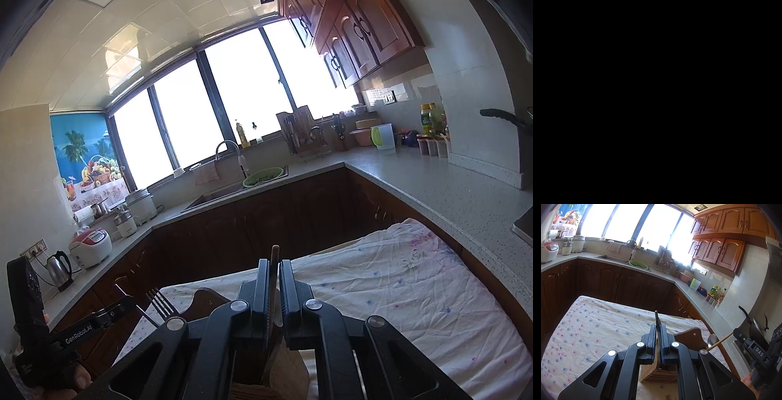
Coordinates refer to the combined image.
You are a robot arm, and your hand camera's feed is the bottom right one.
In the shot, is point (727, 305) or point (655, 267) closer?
point (727, 305)

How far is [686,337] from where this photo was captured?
179 millimetres

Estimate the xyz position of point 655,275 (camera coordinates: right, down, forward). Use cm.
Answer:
(-1.4, -34.5, 115.8)

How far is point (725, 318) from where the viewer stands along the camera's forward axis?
2.362 feet

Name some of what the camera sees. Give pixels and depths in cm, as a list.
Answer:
- wooden utensil holder (655, 376): 14.8 cm
- cloth-covered table (586, 332): 23.6 cm
- spoon (711, 339): 19.9 cm

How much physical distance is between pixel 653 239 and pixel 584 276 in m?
1.373

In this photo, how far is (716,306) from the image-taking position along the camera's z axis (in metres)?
0.896

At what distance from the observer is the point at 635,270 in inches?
42.28

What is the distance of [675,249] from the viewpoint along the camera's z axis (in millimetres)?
1664

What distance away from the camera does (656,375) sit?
147mm

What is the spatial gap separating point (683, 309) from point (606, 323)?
29.80 inches

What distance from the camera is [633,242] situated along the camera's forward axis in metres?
1.356

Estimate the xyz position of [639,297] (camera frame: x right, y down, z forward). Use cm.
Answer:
(-23.6, -8.4, 127.5)

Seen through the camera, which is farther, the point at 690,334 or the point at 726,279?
the point at 726,279

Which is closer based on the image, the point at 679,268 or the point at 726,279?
the point at 726,279

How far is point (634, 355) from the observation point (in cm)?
6.4

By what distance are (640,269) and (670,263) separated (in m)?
0.584

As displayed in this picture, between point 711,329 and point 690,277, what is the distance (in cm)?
121.2
